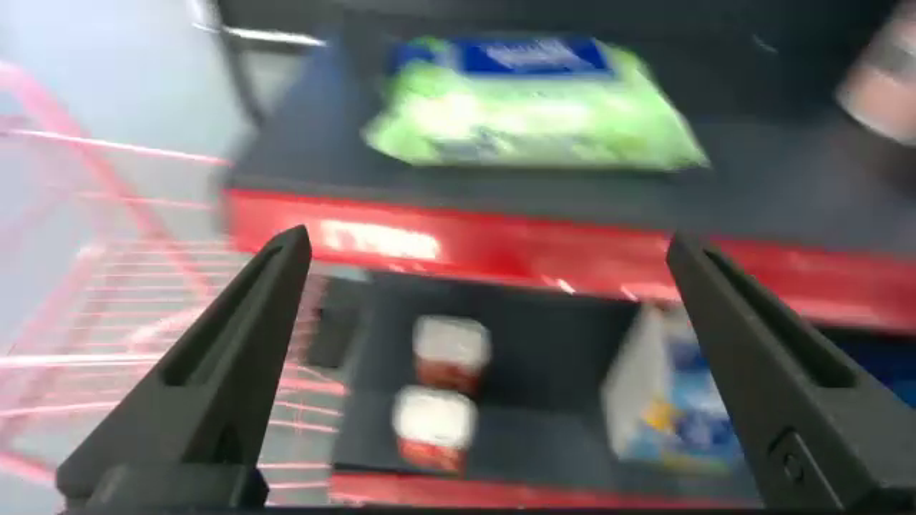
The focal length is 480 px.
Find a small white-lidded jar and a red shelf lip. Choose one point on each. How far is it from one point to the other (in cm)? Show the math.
Small white-lidded jar: pixel (434, 412), depth ≈ 54.5 cm
Red shelf lip: pixel (577, 258), depth ≈ 27.5 cm
Offset in the image plane ≈ 20.0 cm
Depth offset = 54.5 - 27.5 = 27.0 cm
Total distance = √(offset in the image plane² + depth offset²) = √(20.0² + 27.0²) = 33.6 cm
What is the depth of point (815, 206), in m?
0.295
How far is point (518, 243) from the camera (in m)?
0.275
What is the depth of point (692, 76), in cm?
41.9
